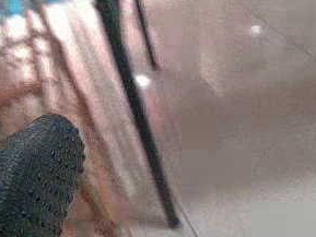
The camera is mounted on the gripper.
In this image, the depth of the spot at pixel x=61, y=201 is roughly 9.4 centimetres.
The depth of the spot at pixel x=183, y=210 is 94.7 centimetres.
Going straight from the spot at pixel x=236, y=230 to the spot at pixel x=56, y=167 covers 84.0 centimetres.
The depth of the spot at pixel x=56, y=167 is 9.0 centimetres.
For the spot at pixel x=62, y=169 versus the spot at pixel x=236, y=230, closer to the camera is the spot at pixel x=62, y=169.
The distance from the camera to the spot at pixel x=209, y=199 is 94.8 centimetres.
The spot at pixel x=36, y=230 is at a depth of 7.8 centimetres.
